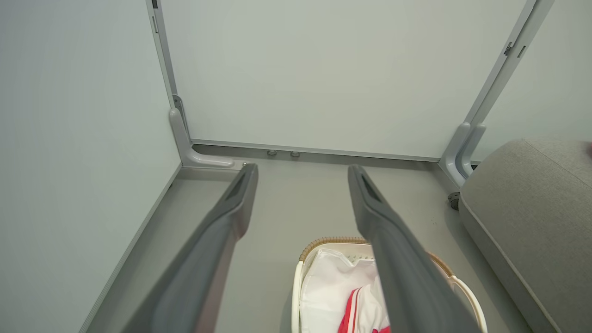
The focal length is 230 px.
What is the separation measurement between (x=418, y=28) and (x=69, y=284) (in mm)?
902

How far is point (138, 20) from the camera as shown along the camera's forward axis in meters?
0.422

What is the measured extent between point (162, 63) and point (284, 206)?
49.8cm

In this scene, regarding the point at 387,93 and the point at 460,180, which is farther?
the point at 460,180

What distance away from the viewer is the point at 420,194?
799 mm

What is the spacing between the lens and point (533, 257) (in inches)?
16.70

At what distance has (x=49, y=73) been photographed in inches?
10.29

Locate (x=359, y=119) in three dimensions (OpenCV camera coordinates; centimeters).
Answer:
(21.1, -13.4, 74.7)

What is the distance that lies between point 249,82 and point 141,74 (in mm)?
285

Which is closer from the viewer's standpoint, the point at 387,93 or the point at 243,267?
the point at 243,267

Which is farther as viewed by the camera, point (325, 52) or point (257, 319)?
point (325, 52)

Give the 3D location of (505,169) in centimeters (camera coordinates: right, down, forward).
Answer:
(49.4, 2.5, 51.3)

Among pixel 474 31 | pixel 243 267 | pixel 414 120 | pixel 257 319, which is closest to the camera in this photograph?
pixel 257 319

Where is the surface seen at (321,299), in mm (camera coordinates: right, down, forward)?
(49, 277, 436)

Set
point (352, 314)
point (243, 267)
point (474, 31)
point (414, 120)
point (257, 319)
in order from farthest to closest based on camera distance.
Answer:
point (414, 120)
point (474, 31)
point (243, 267)
point (257, 319)
point (352, 314)

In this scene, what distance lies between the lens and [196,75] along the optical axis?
2.134 ft

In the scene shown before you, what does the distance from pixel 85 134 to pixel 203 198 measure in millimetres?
391

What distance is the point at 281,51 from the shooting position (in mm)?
618

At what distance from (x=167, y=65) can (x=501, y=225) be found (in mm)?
939

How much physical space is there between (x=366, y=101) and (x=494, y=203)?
429mm

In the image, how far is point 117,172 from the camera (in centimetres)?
40.4

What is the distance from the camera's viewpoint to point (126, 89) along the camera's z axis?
0.410m

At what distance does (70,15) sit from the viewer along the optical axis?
0.280m
